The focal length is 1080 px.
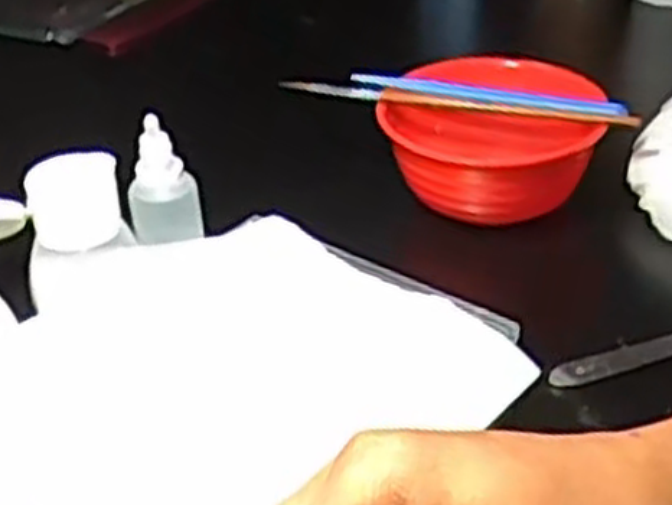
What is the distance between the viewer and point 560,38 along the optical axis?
848mm

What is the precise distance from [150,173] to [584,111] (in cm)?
20.1

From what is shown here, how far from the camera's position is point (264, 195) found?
2.462ft

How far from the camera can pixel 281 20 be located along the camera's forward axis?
736mm

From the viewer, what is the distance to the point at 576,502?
246 mm

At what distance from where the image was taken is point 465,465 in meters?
0.25

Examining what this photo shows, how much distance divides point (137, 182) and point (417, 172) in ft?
0.42

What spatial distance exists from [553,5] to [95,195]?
0.48 metres

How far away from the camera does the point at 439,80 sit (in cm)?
53.2

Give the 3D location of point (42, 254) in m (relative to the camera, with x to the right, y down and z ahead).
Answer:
(-0.126, 0.001, 0.475)

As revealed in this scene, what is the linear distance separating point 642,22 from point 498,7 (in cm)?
12.8

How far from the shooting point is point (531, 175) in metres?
0.48

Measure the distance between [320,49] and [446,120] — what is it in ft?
0.78

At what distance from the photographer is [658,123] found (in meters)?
0.53

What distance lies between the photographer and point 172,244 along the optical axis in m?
0.48

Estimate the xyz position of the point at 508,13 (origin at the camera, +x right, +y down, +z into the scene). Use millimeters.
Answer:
(137, -190, 846)

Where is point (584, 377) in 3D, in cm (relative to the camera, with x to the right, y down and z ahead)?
(9.9, 4.9, 42.8)
